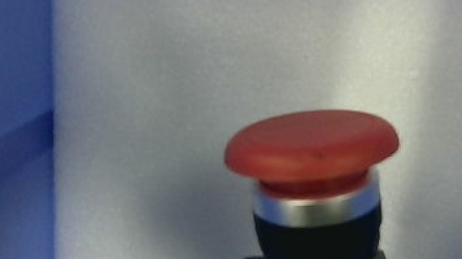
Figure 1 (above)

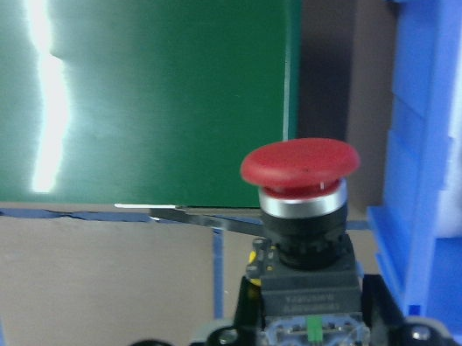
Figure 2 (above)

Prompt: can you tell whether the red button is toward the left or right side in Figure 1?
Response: right

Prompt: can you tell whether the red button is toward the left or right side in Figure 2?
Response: right

